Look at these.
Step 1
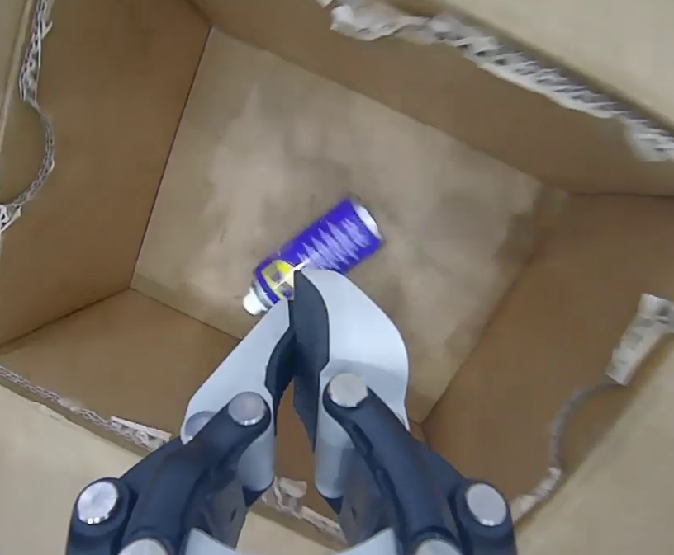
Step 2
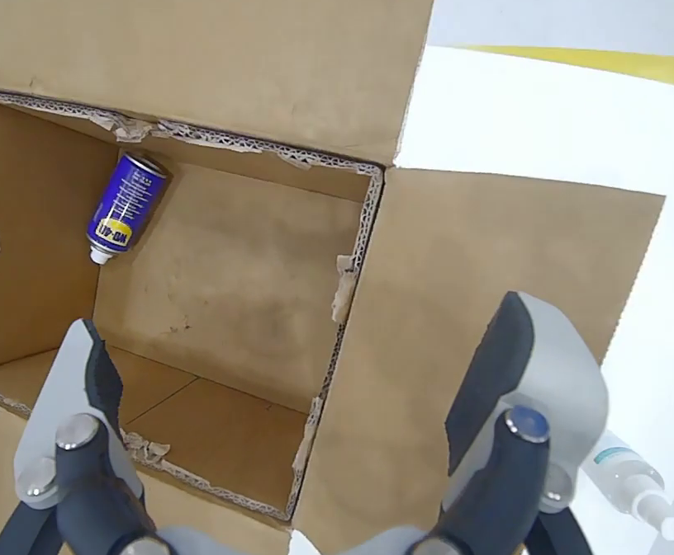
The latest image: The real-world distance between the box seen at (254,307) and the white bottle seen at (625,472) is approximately 12.7 inches.
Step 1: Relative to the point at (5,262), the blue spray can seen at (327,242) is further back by 3.4 inches.
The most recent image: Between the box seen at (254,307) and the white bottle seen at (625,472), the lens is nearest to the white bottle.
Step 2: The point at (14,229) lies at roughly 11.4 inches from the camera.
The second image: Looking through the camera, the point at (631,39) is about 34.4 inches away.
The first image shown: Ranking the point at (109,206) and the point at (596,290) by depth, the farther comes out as the point at (109,206).
